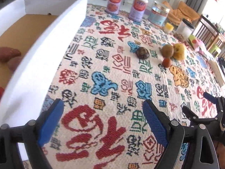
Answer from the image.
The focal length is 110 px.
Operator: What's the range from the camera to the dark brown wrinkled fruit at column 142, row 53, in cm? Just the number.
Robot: 30
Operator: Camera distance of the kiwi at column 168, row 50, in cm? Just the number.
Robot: 32
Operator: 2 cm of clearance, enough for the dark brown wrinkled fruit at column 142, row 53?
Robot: no
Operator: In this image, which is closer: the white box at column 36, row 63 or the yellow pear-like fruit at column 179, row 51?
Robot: white box
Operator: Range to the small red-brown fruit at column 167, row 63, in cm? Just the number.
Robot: 29
